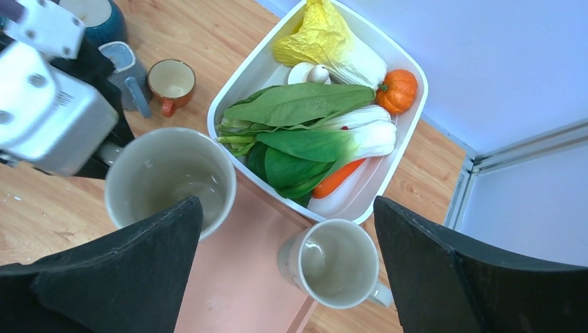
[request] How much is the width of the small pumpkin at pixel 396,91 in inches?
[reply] Around 2.4 inches across.
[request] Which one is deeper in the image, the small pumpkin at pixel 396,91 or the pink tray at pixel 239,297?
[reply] I'd go with the small pumpkin.
